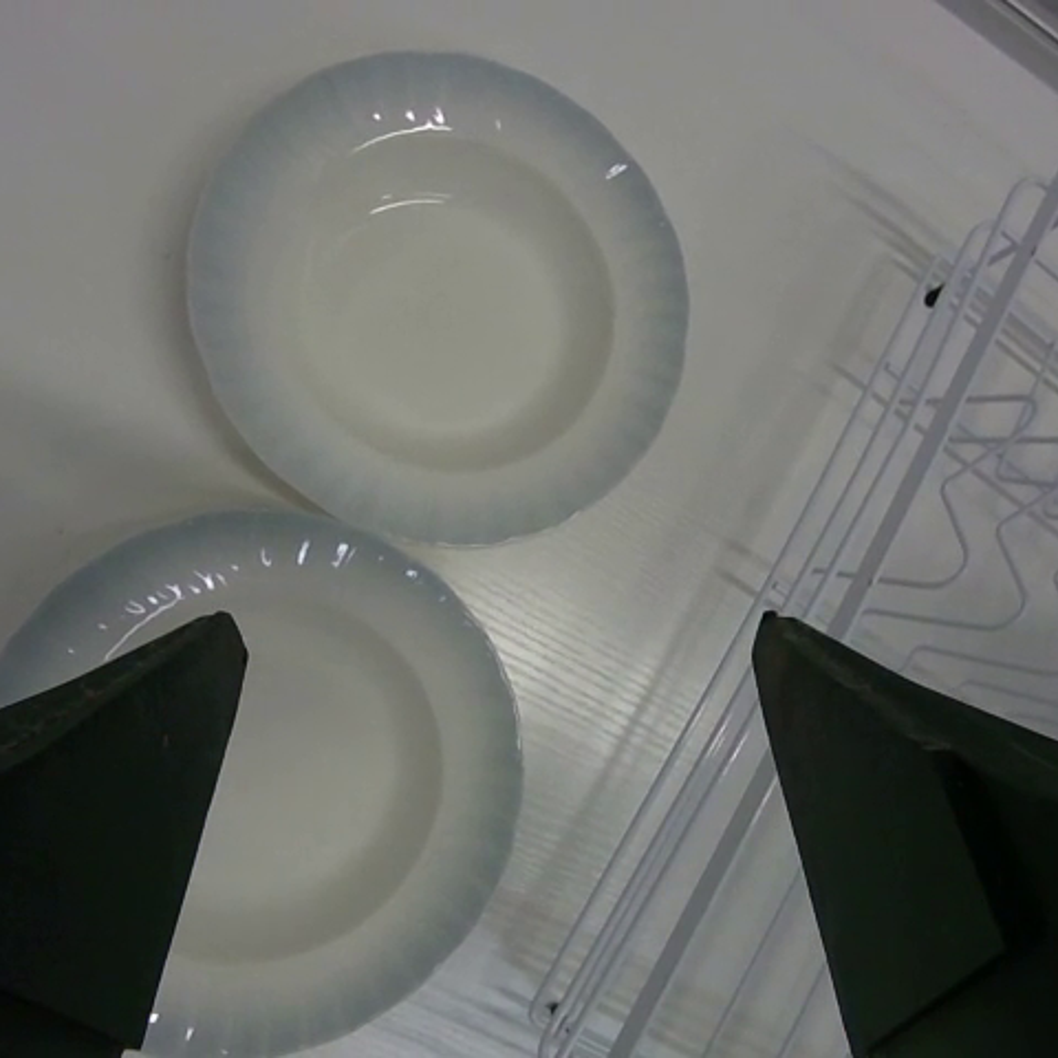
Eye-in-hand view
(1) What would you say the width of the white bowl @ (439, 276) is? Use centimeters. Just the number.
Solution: 18.3
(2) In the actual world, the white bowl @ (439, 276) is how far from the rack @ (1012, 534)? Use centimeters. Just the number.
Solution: 29.4
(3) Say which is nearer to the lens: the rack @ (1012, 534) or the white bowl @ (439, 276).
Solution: white bowl
